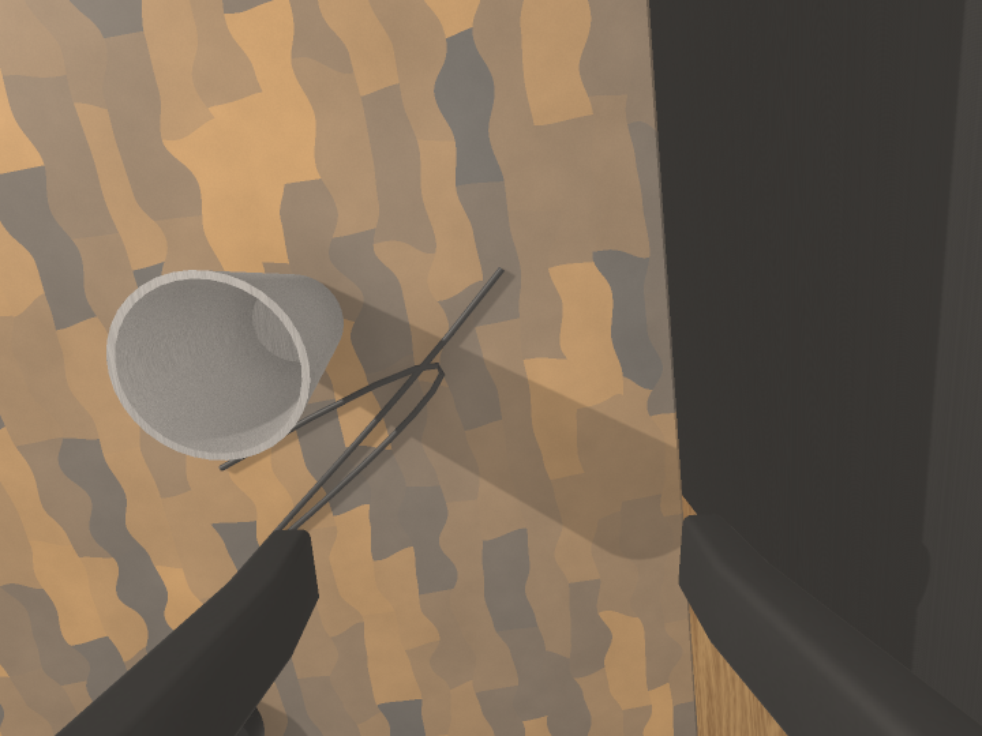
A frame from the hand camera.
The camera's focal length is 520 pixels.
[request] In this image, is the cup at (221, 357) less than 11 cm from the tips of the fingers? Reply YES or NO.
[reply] NO.
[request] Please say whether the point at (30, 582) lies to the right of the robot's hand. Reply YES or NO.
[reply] NO.
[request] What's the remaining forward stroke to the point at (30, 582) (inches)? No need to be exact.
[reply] 7 in.
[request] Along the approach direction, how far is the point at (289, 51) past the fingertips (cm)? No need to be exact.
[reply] 18 cm.
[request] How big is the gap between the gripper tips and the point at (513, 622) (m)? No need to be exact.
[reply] 0.27 m.
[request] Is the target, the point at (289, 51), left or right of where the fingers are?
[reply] Left.
